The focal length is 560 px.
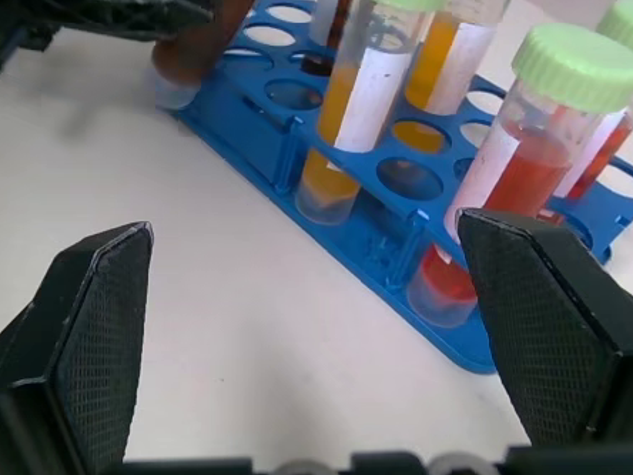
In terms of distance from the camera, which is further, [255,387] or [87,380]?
[255,387]

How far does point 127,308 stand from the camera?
0.086m

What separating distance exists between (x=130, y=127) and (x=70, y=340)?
0.792 feet

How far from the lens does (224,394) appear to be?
19.4 cm

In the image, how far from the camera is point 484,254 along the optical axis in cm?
10.0

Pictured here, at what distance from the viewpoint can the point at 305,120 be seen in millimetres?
243

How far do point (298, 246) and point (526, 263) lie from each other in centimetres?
17.9

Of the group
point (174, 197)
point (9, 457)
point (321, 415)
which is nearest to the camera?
point (9, 457)

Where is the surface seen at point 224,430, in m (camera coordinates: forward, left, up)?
(0.184, 0.031, -0.063)

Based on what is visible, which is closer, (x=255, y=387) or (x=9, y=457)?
(x=9, y=457)

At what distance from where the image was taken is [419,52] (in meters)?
0.268

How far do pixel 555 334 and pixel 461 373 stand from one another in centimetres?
16.2

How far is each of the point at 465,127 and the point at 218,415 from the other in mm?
207

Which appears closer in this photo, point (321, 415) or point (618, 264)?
point (321, 415)

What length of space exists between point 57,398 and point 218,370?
0.470ft

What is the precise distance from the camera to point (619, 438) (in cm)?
7.0

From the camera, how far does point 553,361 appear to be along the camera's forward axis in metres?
0.077

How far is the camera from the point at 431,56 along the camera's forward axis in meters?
0.265

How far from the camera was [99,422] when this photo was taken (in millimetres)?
71

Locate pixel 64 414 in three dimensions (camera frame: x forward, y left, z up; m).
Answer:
(0.061, 0.028, -0.020)

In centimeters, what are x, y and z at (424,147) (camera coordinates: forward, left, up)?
(26.2, -4.8, 4.1)

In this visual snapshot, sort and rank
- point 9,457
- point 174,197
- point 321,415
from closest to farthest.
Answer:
1. point 9,457
2. point 321,415
3. point 174,197

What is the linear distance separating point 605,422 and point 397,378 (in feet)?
0.503
